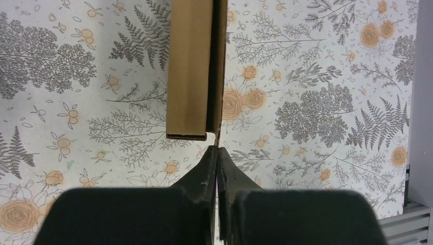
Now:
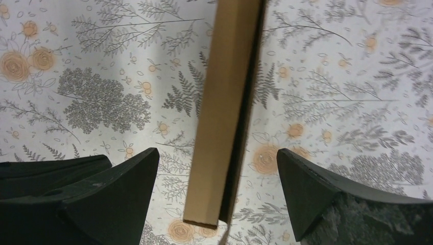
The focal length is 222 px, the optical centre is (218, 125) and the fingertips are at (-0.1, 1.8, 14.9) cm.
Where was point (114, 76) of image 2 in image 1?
[42, 23]
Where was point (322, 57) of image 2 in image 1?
[262, 2]
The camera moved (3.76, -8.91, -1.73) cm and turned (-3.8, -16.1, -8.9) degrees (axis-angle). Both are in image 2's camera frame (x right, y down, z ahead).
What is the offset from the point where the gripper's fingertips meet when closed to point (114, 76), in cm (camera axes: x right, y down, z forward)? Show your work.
Same point in image 1: (42, 23)
Lens distortion: small
Corrected for the turn = (42, 23) rotated by (3.8, 16.1, 8.9) degrees = (139, 3)
Parallax in y = 3 - 76 = -73 px
Pixels from centre = 3 - 125 = -122 px
Depth = (focal length · move down - pixels from centre · move ahead) / parallax = (222 · (-8.91) - (-122) · (-1.73)) / (-73) = (-1978.02 - 211.06) / (-73) = -2189.08 / (-73) = 30.0 cm
Right of the camera = (x - centre x) · depth / focal length = (114 - 218) · 30.0 / 222 = -14.1 cm
Down from the camera = (y - centre y) · depth / focal length = (76 - 125) · 30.0 / 222 = -6.6 cm
Offset = (right, down, depth) - fingertips = (-14.1, -6.6, 30.0) - (-0.1, 1.8, 14.9) = (-14.0, -8.4, 15.1) cm
Is that point where the fingertips would close? no
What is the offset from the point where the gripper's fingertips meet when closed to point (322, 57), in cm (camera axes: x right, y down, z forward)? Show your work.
Same point in image 1: (262, 2)
Lens distortion: small
Corrected for the turn = (262, 2) rotated by (3.8, 16.1, 8.9) degrees = (360, -19)
Parallax in y = -19 - 57 = -76 px
Pixels from centre = -19 - 125 = -144 px
Depth = (focal length · move down - pixels from centre · move ahead) / parallax = (222 · (-8.91) - (-144) · (-1.73)) / (-76) = (-1978.02 - 249.12) / (-76) = -2227.14 / (-76) = 29.3 cm
Right of the camera ≈ 13.9 cm
Down from the camera ≈ -9.0 cm
Offset = (right, down, depth) - fingertips = (13.9, -9.0, 29.3) - (-0.1, 1.8, 14.9) = (14.0, -10.8, 14.4) cm
Is that point where the fingertips would close? no
